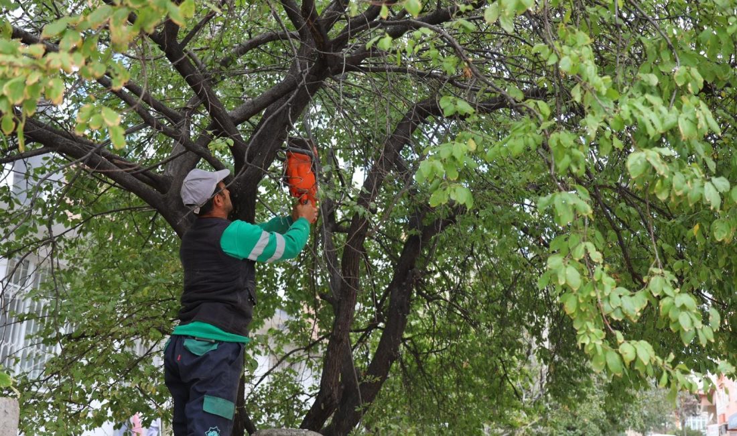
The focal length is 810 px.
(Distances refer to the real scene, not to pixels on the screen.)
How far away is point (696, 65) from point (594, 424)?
26.2 metres

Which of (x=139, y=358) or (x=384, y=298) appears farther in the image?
(x=384, y=298)

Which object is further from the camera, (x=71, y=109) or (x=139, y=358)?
(x=71, y=109)

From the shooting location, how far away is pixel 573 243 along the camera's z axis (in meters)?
3.51

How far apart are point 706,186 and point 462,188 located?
1.07m

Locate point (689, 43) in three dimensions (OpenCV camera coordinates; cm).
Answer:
(171, -93, 434)

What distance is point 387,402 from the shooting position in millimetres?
10797

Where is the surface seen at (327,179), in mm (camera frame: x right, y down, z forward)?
(-369, -351, 7398)

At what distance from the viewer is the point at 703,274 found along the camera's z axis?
5.02 metres

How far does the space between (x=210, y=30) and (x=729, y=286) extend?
199 inches

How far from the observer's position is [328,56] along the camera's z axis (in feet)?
18.2

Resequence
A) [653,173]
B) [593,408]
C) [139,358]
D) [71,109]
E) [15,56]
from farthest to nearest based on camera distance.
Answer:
[593,408]
[71,109]
[139,358]
[653,173]
[15,56]

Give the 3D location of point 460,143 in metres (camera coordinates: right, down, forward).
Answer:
(0.46, -0.38, 4.09)

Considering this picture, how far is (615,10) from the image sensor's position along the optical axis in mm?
4195

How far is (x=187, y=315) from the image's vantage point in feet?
15.7

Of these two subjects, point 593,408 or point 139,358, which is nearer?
point 139,358

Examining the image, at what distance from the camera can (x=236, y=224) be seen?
469cm

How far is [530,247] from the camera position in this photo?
360 inches

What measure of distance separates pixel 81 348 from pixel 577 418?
53.3 feet

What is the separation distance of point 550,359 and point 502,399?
163 centimetres

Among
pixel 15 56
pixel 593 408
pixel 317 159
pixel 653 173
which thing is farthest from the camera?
pixel 593 408

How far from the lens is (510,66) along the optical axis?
650cm

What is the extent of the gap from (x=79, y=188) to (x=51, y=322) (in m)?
1.78
